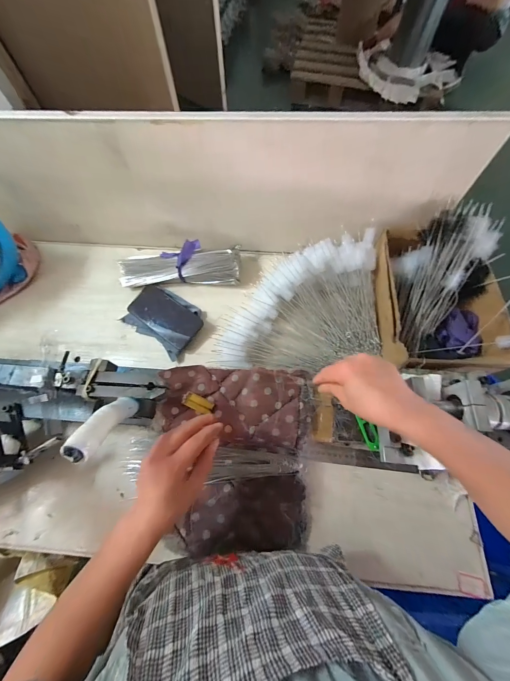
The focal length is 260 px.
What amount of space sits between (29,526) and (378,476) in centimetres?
58.4

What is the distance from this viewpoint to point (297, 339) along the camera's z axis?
1.766ft

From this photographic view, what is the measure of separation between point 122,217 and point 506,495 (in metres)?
0.769

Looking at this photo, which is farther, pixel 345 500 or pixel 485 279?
pixel 485 279

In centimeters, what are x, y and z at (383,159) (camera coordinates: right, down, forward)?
(22.4, -31.3, 45.4)

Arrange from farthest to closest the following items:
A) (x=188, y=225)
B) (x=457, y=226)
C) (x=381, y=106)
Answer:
1. (x=381, y=106)
2. (x=188, y=225)
3. (x=457, y=226)

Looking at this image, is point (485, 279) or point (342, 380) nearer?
point (342, 380)

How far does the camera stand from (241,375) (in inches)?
17.77

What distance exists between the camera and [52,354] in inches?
14.28

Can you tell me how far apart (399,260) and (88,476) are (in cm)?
72.4

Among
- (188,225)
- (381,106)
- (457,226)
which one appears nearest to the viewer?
(457,226)

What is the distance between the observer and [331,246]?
0.529 meters

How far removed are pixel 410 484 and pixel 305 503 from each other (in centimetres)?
18.3

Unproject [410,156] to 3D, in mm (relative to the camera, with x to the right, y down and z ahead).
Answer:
(260, -306, 437)

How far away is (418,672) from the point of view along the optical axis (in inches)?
7.26

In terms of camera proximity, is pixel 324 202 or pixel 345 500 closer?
pixel 345 500

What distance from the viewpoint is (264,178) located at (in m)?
0.520

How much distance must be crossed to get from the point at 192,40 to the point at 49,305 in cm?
210.8

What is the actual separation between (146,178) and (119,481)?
560 mm

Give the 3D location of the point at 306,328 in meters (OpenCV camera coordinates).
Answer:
(0.106, -0.024, 0.538)

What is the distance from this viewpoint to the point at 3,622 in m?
0.480

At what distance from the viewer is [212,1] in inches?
60.46

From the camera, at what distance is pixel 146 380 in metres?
0.349
